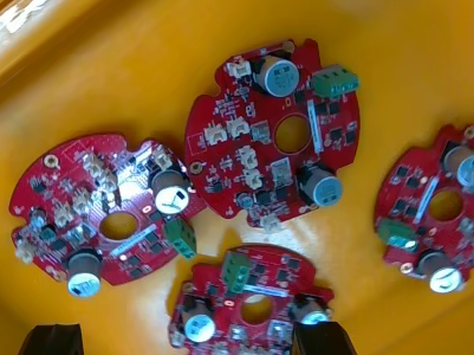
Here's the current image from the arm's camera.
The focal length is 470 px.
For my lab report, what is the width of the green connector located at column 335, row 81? Approximately 20 mm.
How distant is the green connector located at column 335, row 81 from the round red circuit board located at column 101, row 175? Around 114 mm.
